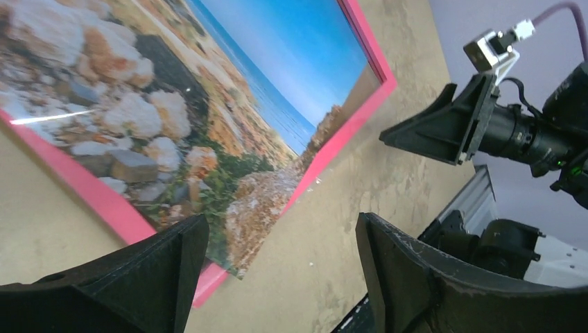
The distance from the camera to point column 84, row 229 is 23.7 cm.
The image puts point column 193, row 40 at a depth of 30.3 cm.
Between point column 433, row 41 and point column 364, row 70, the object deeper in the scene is point column 433, row 41.
